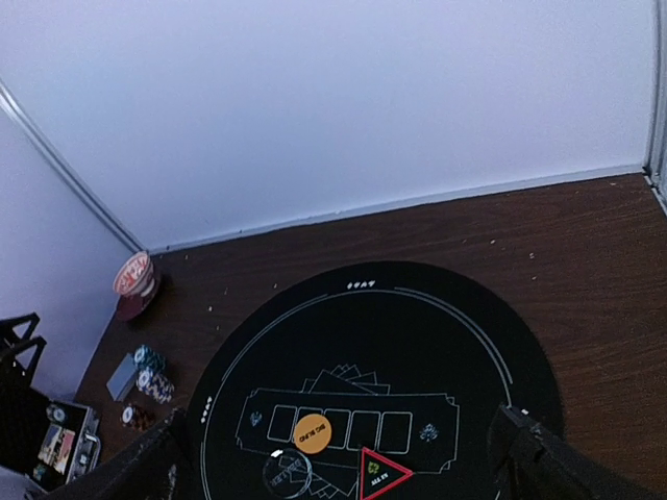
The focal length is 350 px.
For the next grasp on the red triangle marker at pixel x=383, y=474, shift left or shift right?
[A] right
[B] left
[A]
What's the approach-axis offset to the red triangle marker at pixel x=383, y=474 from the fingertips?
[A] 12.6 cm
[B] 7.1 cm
[A]
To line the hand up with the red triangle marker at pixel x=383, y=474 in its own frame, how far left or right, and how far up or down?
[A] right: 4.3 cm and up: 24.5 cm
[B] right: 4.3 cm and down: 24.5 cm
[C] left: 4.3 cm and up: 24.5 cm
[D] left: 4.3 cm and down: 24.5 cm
[B]
